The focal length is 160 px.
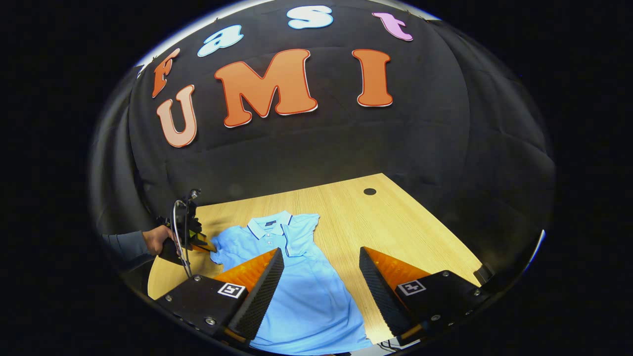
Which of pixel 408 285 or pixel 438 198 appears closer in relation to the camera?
pixel 408 285

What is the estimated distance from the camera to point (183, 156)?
527mm

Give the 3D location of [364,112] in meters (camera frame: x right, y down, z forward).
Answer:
(0.179, -0.304, 0.533)

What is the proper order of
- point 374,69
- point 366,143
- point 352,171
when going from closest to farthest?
point 374,69
point 366,143
point 352,171

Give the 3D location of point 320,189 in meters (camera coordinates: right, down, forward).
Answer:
(0.013, 0.033, 0.694)

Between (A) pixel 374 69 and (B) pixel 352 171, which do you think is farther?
(B) pixel 352 171

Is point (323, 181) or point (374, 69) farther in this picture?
point (323, 181)

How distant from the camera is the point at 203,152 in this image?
1.762ft

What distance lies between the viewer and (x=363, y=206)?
0.54 m

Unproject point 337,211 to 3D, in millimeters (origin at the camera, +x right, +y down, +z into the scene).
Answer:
(68, 110, 535)

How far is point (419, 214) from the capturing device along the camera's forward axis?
0.43 m

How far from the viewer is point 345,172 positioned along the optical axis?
699 millimetres

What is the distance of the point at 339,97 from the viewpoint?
488 mm

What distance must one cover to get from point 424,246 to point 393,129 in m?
0.52

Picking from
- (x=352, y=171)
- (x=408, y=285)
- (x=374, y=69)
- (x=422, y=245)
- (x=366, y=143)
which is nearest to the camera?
(x=408, y=285)

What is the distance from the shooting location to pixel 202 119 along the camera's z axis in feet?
1.49

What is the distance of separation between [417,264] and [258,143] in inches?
26.32

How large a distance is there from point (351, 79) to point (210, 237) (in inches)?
32.67

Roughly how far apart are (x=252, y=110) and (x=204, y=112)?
0.21m

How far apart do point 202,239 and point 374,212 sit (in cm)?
54.0

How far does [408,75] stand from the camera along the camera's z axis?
42.6 cm

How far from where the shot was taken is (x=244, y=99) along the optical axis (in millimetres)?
442

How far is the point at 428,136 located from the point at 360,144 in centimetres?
34.9
